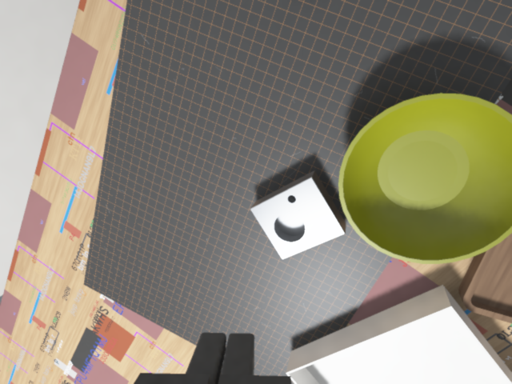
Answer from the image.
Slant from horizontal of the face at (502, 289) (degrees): 0 deg
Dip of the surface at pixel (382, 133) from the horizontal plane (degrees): 50 deg
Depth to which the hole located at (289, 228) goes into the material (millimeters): 12 millimetres
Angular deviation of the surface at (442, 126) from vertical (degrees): 52 deg
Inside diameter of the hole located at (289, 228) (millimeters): 27 millimetres
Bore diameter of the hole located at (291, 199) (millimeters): 7 millimetres
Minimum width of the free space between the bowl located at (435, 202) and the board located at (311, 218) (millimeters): 18 millimetres
